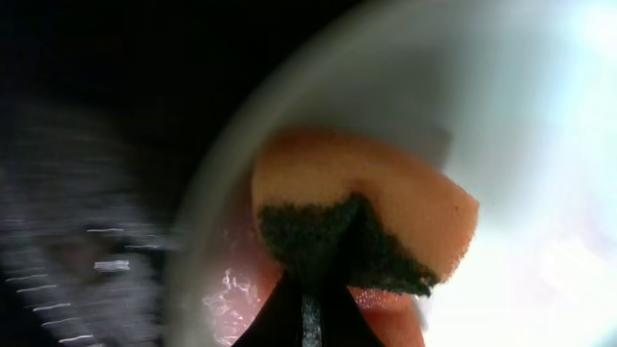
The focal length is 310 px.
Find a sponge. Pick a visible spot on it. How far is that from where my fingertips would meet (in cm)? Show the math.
Where the fingertips would meet: pixel (308, 285), depth ≈ 9.5 cm
Sponge: pixel (361, 213), depth ≈ 8.6 cm
Ahead = object depth - fingertip depth = 8.6 - 9.5 = -0.9 cm
Right of the fingertips ≈ 1.5 cm
Down from the fingertips ≈ -2.3 cm
Distance = √(ahead² + right² + down²) = √((-0.9)² + 1.5² + (-2.3)²) = 2.9 cm
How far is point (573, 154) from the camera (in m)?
0.093
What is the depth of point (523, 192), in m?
0.096
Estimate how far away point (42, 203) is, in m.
0.081
